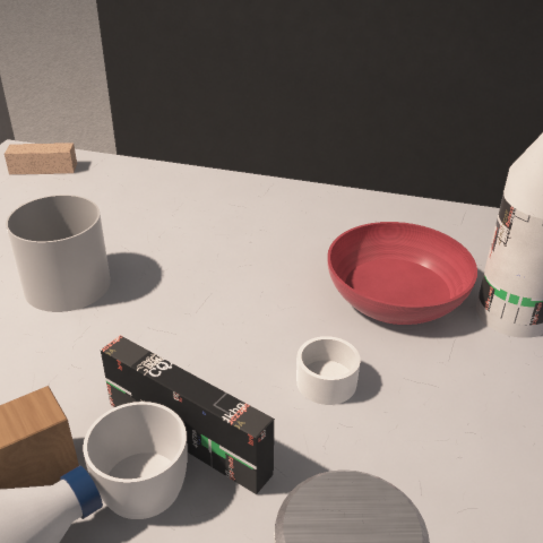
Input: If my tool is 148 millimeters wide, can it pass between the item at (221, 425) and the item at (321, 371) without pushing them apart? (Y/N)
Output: N.
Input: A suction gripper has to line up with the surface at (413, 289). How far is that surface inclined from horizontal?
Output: About 0°.
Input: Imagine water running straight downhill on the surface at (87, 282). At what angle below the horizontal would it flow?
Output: About 90°.
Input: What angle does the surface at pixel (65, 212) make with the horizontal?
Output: About 90°.
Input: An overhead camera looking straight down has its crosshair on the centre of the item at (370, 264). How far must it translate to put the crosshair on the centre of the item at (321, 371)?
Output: About 141 millimeters.
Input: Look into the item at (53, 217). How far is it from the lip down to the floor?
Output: About 73 millimeters.
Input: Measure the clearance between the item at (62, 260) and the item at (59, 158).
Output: About 179 millimeters.
